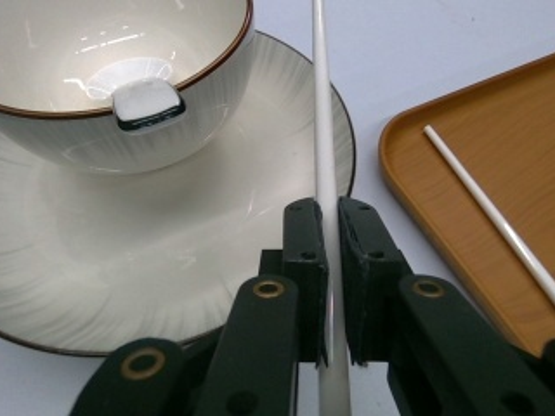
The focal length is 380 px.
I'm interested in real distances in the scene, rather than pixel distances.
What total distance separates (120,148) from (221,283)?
0.212 feet

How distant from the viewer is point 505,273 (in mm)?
163

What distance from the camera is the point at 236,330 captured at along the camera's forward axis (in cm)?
6.0

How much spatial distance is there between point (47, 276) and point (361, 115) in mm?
174

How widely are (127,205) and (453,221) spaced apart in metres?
0.15

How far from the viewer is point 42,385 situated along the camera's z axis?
14.3 cm

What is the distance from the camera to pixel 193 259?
0.16m

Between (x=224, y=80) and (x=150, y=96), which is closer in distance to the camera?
(x=150, y=96)

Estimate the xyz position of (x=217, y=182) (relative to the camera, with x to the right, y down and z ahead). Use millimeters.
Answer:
(-29, -12, 184)

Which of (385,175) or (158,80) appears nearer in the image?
(158,80)

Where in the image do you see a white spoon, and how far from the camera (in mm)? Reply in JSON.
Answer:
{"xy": [146, 103], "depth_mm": 97}

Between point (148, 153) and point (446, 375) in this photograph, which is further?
point (148, 153)

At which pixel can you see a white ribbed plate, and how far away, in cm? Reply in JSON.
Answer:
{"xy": [94, 252], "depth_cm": 16.5}

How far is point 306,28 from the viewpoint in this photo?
0.26 metres

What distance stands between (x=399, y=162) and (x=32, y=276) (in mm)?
175

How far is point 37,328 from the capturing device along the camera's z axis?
5.13 inches

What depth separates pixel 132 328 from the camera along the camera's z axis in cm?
13.9

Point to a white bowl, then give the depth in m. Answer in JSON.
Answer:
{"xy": [77, 52], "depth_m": 0.178}

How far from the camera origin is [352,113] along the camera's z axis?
0.707ft

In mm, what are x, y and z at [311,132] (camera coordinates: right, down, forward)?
(17, -38, 190)

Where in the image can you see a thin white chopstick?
(321, 104)
